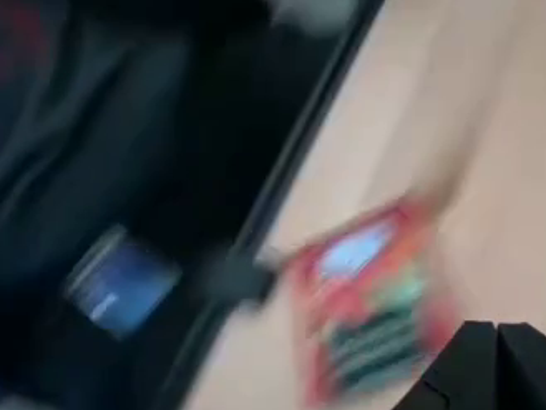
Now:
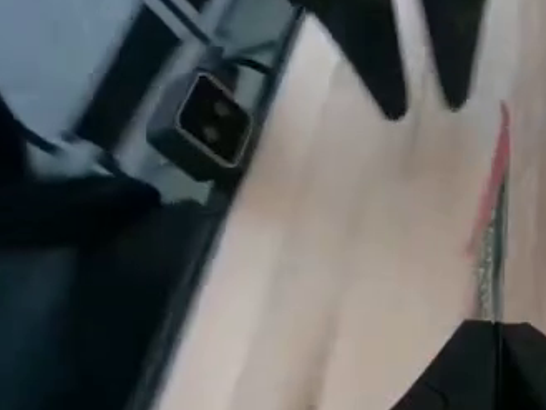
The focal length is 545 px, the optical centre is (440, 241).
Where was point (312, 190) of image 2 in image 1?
out of view
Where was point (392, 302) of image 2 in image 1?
[544, 102]
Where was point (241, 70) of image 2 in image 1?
out of view
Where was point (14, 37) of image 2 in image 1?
out of view
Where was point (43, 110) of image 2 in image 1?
out of view
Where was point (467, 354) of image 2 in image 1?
on the gripper
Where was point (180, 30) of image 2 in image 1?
out of view
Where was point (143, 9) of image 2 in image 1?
out of view
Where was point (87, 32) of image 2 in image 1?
out of view
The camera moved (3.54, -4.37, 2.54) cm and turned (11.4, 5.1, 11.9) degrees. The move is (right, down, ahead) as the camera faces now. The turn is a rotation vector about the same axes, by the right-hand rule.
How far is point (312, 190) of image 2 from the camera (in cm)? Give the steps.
In image 1: out of view, so can't triangulate
Depth ≈ 28.4 cm
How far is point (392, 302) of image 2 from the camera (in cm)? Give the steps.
In image 1: (544, 102)
Lens distortion: small
Corrected for the turn = (544, 102) rotated by (-11.4, -5.1, -11.9) degrees = (474, 201)
Parallax in y = 201 − 302 = -101 px
Pixels from centre = 201 − 241 = -40 px
Depth = (focal length × move down − pixels from centre × move ahead) ÷ parallax = (545 × (-4.37) − (-40) × 2.54) ÷ (-101) = (-2381.65 − (-101.6)) ÷ (-101) = -2280.05 ÷ (-101) = 22.6 cm
